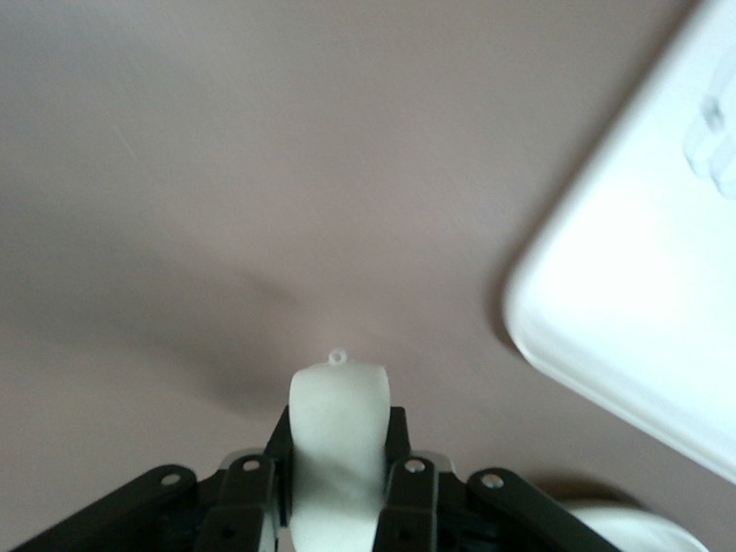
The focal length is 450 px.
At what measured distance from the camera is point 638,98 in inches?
7.91

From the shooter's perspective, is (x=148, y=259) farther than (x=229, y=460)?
Yes

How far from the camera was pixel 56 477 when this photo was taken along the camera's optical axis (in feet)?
0.698

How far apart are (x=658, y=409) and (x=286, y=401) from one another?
0.204 m

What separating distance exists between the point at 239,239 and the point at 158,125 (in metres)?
0.055

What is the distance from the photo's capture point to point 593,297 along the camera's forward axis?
22.2 cm

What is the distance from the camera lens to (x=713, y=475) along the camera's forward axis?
10.52 inches

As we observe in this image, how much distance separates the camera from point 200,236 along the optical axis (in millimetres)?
192

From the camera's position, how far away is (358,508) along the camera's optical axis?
0.127m

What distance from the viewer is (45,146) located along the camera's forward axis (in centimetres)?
17.5

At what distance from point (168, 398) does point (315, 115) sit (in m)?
0.146

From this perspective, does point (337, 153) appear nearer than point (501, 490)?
No

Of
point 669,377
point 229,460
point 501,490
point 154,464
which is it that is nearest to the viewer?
point 501,490

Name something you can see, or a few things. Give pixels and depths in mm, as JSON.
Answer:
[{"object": "bun", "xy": [338, 447], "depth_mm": 129}]

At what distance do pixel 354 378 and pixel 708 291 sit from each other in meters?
0.204

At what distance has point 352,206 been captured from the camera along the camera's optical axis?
0.197 m

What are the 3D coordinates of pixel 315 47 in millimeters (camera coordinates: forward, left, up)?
(179, 23, 94)

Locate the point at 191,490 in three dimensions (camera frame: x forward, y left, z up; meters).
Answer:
(0.110, 0.045, -0.052)
